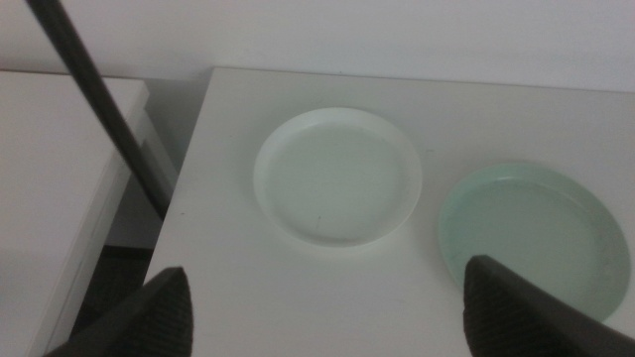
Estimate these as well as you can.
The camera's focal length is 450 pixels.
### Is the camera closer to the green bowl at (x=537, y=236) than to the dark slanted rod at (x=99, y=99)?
No.

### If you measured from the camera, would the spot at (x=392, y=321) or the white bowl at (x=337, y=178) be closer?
The spot at (x=392, y=321).

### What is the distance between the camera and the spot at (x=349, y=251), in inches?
19 inches.

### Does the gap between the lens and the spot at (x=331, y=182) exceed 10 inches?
Yes.

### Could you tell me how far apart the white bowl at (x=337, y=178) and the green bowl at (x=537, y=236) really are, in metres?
0.23 metres.

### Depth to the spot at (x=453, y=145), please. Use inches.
22 inches.

